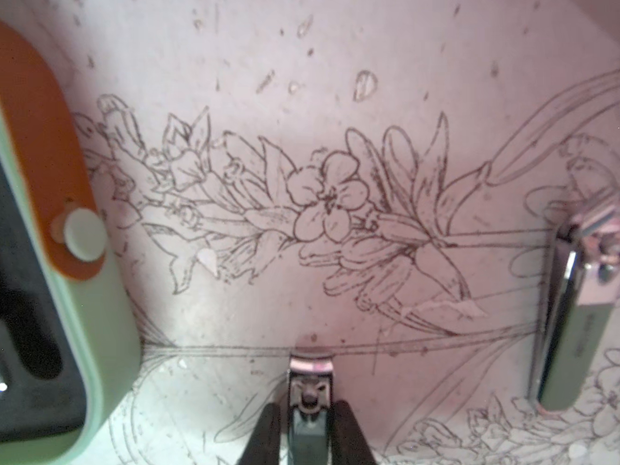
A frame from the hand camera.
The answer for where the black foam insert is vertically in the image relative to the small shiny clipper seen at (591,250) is down.
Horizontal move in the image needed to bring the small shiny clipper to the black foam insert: left.
